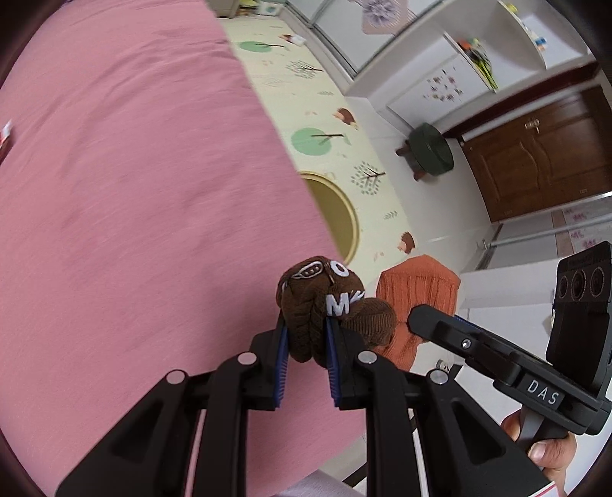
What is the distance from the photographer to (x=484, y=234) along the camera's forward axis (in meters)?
1.799

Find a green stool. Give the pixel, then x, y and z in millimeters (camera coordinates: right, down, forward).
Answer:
[430, 149], at (685, -595, 1082)

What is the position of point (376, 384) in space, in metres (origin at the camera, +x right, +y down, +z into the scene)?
(0.021, 0.038, 0.061)

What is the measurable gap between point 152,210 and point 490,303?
67.27 inches

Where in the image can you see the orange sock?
(417, 294)

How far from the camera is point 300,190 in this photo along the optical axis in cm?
30.7

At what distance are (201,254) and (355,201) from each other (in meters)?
0.902

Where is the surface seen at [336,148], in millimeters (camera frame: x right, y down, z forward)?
(142, -518, 1040)

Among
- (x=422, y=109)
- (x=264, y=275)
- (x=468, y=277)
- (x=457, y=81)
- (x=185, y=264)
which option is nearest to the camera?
(x=185, y=264)

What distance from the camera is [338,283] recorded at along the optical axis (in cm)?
10.7

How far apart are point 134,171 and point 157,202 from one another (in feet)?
0.176

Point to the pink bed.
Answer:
(134, 191)

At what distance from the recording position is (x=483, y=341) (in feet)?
0.290

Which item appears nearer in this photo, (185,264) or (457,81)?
(185,264)

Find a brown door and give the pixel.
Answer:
(543,153)

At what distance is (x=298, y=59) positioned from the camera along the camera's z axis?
1047mm

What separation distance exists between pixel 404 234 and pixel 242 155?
106.8cm

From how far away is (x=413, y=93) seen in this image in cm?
103.2

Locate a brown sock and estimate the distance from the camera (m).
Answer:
[325, 302], 0.103 m

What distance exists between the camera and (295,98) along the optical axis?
980 mm

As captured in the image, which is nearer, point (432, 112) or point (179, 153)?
point (179, 153)

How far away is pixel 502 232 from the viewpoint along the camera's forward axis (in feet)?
5.447
